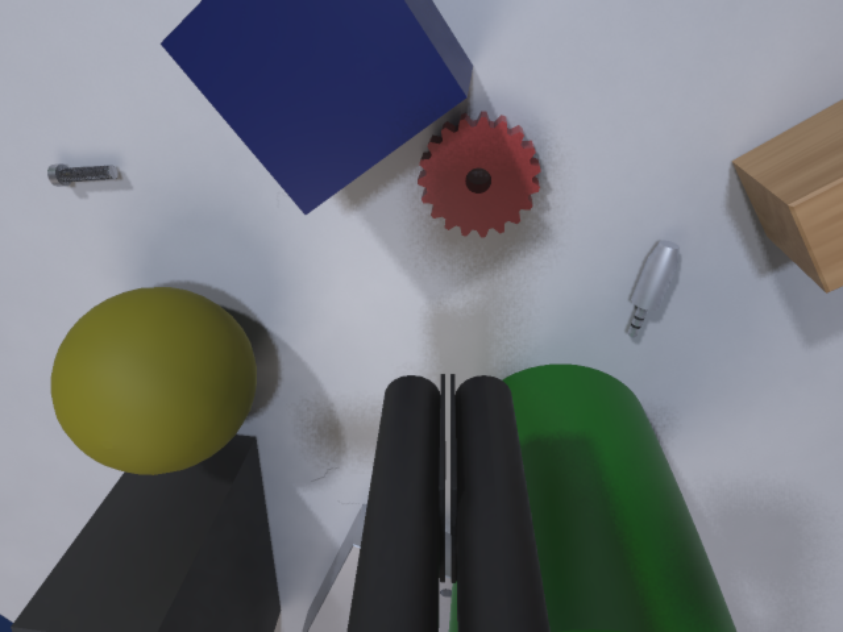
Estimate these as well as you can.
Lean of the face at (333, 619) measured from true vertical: 90 degrees
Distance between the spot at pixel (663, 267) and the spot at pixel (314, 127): 121 millimeters
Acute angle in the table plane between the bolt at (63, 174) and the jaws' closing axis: 3 degrees
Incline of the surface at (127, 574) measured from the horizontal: 90 degrees
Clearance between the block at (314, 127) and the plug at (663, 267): 83 millimeters
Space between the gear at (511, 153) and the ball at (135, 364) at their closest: 80 millimeters
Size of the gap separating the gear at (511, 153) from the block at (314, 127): 9 millimeters
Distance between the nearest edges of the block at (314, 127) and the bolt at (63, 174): 69 millimeters
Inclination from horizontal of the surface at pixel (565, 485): 89 degrees
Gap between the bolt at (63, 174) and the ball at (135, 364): 39 millimeters
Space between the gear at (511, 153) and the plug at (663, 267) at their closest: 45 millimeters
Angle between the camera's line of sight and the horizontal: 58 degrees
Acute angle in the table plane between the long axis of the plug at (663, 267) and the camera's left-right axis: 82 degrees
